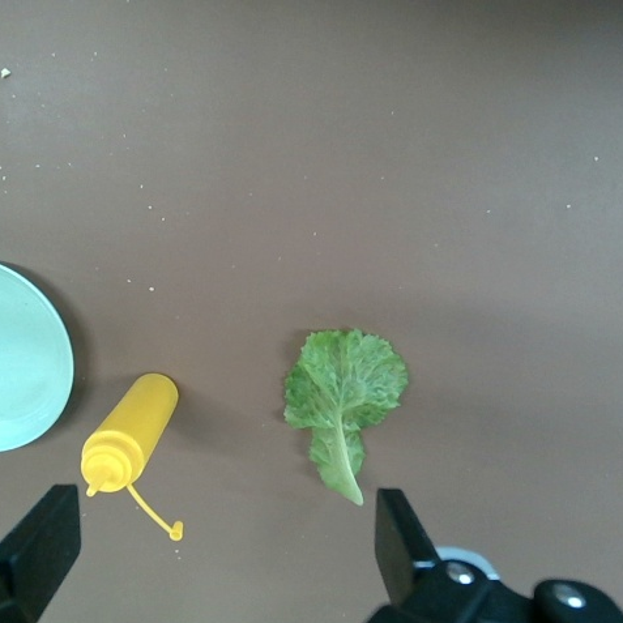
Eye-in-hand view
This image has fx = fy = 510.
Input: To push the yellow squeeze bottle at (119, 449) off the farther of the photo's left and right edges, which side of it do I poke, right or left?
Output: left
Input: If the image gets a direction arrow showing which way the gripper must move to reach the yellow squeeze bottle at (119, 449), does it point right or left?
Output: left
